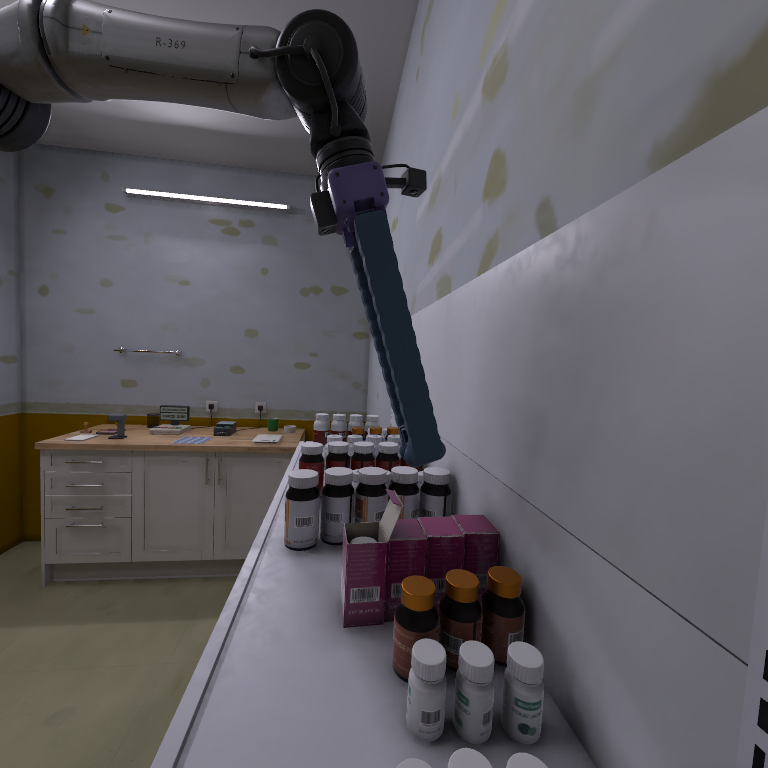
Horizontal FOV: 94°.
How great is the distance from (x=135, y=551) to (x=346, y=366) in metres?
1.857

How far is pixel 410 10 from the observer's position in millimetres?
1441

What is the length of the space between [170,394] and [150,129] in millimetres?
1784

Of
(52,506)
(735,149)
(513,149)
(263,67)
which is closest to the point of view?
(735,149)

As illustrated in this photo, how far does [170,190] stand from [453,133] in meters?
2.634

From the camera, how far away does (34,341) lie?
8.554 feet

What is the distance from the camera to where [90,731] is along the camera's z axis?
54.42 inches

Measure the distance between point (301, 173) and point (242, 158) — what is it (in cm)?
42.4

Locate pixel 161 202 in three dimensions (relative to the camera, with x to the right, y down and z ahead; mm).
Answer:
(-1653, -1349, 2654)

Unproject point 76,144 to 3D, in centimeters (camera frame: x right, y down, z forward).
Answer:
(-216.3, -168.4, 251.2)

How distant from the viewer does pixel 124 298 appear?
2.666 meters

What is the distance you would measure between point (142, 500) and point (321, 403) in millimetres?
1334

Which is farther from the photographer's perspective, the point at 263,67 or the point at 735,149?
the point at 263,67

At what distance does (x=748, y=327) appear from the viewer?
18.9 centimetres

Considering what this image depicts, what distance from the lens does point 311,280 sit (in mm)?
2832

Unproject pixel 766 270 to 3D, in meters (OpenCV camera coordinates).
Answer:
(0.195, -0.058, 0.182)

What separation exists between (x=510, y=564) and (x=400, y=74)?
219.8cm

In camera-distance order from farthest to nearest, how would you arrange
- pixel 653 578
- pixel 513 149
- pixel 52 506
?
pixel 52 506
pixel 513 149
pixel 653 578

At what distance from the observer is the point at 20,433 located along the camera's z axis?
262.7 centimetres

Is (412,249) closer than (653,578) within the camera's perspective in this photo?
No

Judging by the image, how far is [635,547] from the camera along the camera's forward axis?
0.253m

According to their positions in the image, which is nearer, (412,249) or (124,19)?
(124,19)

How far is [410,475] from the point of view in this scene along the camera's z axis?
61.3 centimetres
